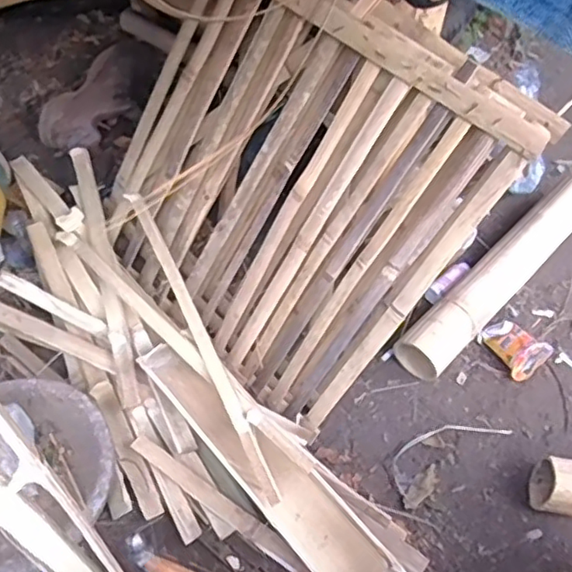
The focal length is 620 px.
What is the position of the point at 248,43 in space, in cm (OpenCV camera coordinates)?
(-4.9, -32.1, 82.7)

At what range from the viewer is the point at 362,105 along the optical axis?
29.75 inches

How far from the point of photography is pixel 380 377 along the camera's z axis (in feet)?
3.089

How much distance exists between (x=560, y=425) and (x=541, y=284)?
250 millimetres

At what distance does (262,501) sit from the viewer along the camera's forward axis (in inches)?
29.32

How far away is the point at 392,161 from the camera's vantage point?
747 mm

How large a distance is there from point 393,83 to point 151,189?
409mm

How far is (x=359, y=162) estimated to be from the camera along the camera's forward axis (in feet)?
2.516

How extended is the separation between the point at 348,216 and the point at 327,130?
112 millimetres

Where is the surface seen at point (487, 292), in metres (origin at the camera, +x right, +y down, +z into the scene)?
(0.309, 0.009, 0.949)

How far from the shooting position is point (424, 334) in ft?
2.945

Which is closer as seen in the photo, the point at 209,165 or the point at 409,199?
the point at 409,199

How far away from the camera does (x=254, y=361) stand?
0.881 meters

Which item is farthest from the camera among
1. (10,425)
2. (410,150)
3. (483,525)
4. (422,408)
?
(422,408)

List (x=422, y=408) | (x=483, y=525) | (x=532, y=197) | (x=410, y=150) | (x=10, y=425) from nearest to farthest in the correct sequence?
(x=10, y=425) → (x=410, y=150) → (x=483, y=525) → (x=422, y=408) → (x=532, y=197)

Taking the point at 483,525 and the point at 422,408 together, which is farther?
the point at 422,408

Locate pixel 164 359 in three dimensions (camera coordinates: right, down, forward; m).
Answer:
(-0.165, 0.100, 0.851)

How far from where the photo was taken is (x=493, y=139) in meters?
0.676

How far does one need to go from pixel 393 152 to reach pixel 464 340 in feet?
1.071

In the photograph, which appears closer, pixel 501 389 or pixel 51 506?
pixel 51 506

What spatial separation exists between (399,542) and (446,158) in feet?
1.534

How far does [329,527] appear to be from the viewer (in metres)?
0.761

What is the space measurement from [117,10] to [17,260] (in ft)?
2.209
